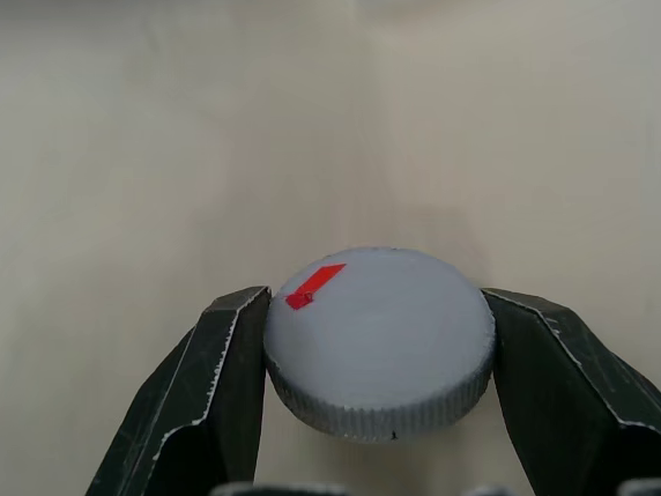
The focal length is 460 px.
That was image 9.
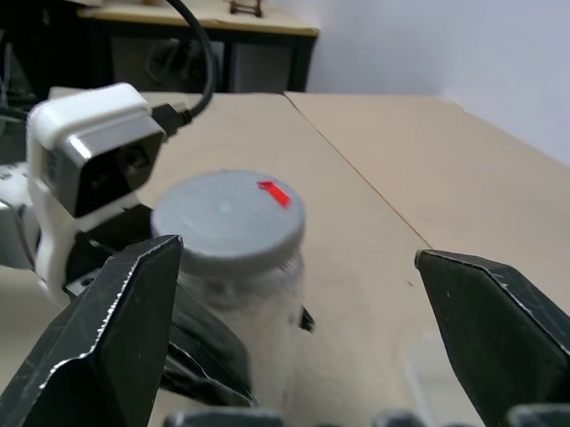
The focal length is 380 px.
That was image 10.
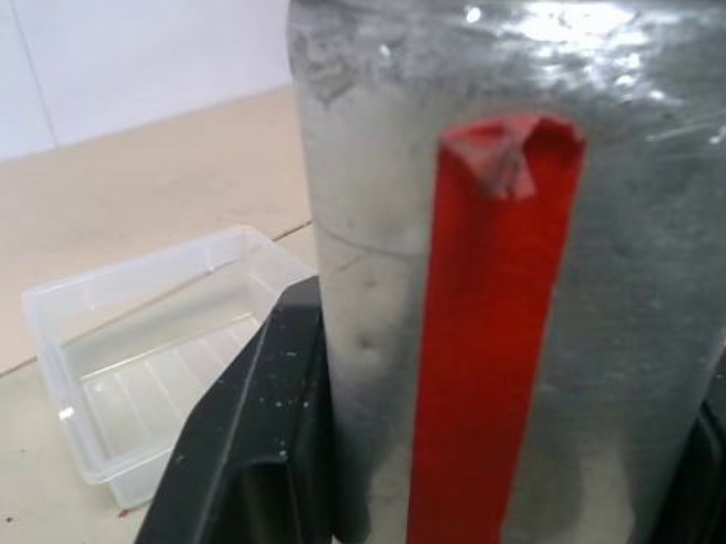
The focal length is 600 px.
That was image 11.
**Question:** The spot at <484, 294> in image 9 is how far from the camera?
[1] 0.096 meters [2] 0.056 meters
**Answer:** [1] 0.096 meters

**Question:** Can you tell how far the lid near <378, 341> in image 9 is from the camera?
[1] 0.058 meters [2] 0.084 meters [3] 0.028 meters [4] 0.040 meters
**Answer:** [2] 0.084 meters

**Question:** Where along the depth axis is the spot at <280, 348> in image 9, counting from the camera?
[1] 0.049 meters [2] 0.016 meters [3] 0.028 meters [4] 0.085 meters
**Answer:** [4] 0.085 meters

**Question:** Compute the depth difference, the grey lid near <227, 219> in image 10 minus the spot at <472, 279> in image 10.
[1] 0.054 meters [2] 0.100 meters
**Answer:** [1] 0.054 meters

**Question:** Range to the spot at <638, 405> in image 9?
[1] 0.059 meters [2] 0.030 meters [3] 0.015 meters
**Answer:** [1] 0.059 meters

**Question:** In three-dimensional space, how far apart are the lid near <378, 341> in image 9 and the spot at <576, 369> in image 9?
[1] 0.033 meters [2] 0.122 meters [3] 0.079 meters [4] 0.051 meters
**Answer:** [1] 0.033 meters

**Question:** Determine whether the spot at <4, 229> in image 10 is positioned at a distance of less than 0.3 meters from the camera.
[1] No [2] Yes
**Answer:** [2] Yes

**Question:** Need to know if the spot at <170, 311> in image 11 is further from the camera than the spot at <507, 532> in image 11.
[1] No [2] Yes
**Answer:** [2] Yes

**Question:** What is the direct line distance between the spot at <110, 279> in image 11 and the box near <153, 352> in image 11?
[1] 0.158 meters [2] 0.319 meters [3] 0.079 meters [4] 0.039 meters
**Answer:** [4] 0.039 meters

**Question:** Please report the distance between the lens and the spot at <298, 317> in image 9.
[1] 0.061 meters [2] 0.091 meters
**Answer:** [2] 0.091 meters

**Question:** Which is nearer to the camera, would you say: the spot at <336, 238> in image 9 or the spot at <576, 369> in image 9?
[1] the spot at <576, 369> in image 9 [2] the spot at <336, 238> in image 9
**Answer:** [1] the spot at <576, 369> in image 9

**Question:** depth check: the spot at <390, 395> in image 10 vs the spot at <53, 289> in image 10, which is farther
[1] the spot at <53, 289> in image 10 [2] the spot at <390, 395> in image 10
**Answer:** [2] the spot at <390, 395> in image 10

